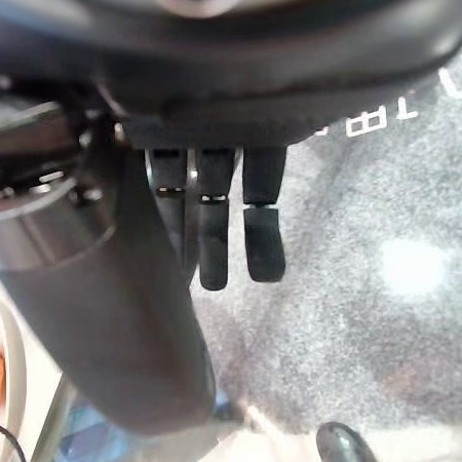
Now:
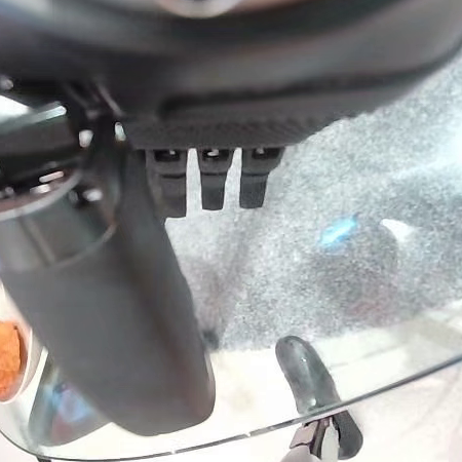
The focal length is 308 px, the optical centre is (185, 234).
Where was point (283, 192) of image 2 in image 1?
[325, 245]
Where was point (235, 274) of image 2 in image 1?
[266, 336]
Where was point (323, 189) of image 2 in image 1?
[376, 245]
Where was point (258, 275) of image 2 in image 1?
[294, 341]
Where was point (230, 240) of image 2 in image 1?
[260, 295]
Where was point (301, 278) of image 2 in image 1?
[349, 351]
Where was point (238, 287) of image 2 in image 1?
[269, 353]
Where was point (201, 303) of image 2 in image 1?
[223, 367]
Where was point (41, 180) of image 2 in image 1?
on the gripper
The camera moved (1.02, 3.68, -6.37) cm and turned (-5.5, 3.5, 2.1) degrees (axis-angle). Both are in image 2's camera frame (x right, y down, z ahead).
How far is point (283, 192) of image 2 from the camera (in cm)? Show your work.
In image 1: (325, 245)
Lens distortion: small
With the camera's turn undone = (325, 245) rotated by (5.5, -3.5, -2.1) degrees = (303, 211)
Parallax in x = 303 - 283 = 20 px
Pixels from centre = 303 - 185 = 118 px
Depth = (focal length * move right - pixels from centre * move ahead) / parallax = (308 * 1.02 - 118 * (-6.37)) / 20 = (314.16 - (-751.66)) / 20 = 1065.82 / 20 = 53.3 cm
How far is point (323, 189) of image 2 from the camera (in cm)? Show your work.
In image 1: (376, 245)
Lens distortion: small
With the camera's turn undone = (376, 245) rotated by (5.5, -3.5, -2.1) degrees = (351, 209)
Parallax in x = 351 - 323 = 28 px
Pixels from centre = 351 - 185 = 166 px
Depth = (focal length * move right - pixels from centre * move ahead) / parallax = (308 * 1.02 - 166 * (-6.37)) / 28 = (314.16 - (-1057.42)) / 28 = 1371.58 / 28 = 49.0 cm
